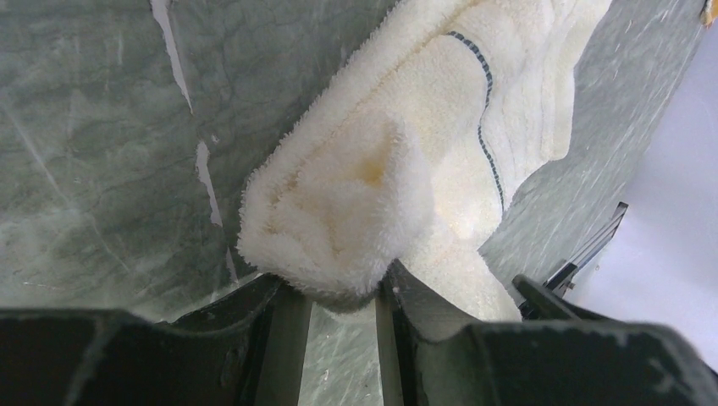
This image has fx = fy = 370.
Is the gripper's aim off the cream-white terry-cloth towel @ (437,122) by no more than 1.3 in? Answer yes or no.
no
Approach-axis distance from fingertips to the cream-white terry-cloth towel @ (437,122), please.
2.6 cm
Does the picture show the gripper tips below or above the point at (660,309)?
above
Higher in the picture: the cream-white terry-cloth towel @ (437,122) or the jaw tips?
the cream-white terry-cloth towel @ (437,122)
